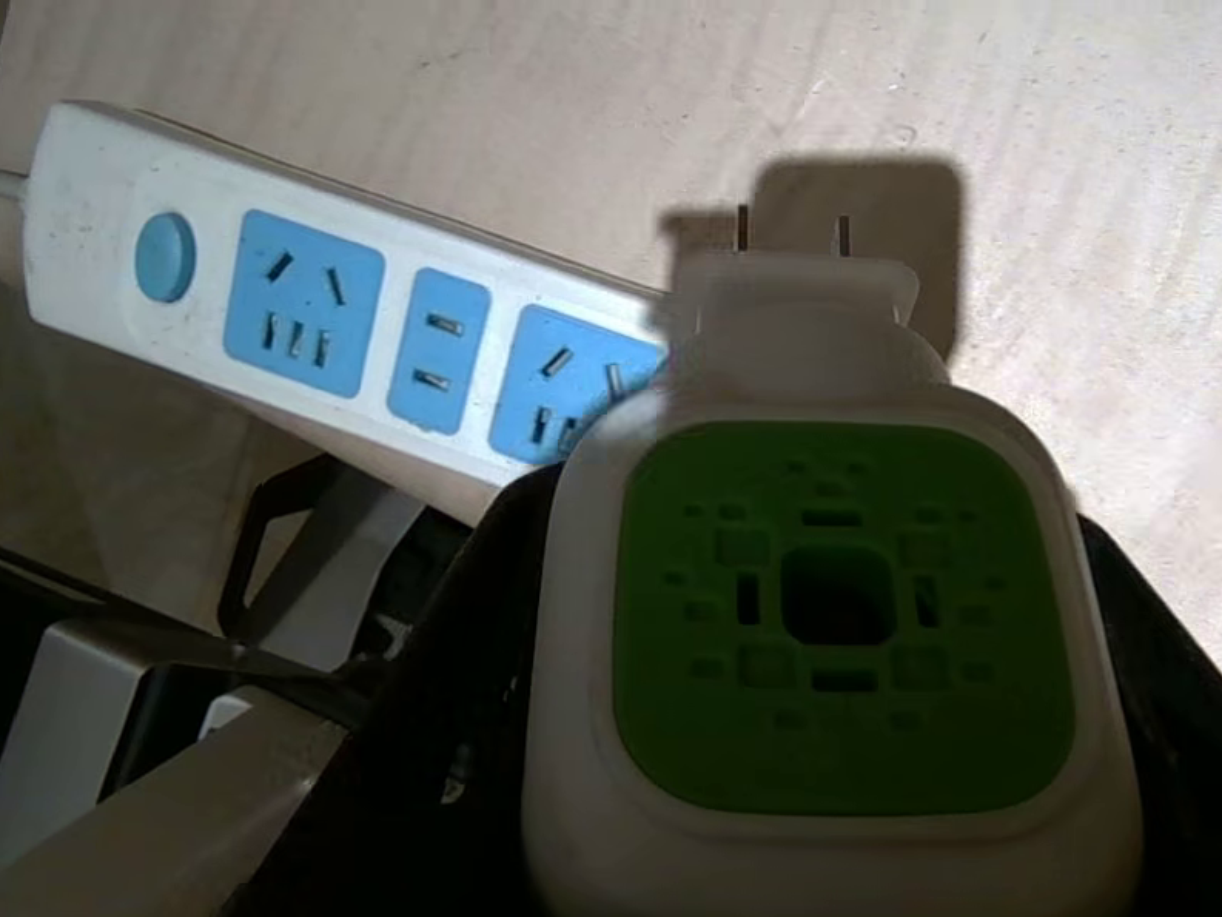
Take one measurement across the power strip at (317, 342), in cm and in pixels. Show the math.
Actual size ≈ 5.9 cm
Edges: (289, 425), (370, 194)
Apparent size = √((370 - 289)² + (425 - 194)²) = 245 px
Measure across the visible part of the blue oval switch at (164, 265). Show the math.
Actual size ≈ 2.0 cm
Edges: (164, 213), (164, 301)
Apparent size = 301 - 213 = 88 px
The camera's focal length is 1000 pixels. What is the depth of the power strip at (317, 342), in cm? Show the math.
Distance from the camera = focal length · actual size / apparent size = 1000 · 5.9 / 245 = 24.1 cm
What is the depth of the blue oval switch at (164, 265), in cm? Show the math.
Distance from the camera = focal length · actual size / apparent size = 1000 · 2.0 / 88 = 22.7 cm
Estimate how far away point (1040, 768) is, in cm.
7.7
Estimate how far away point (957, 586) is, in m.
0.085
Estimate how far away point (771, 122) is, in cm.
22.7
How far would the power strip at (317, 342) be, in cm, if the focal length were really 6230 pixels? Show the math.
Distance from the camera = focal length · actual size / apparent size = 6230 · 5.9 / 245 = 150.0 cm
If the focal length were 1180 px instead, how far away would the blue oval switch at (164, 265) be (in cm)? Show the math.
Distance from the camera = focal length · actual size / apparent size = 1180 · 2.0 / 88 = 26.8 cm
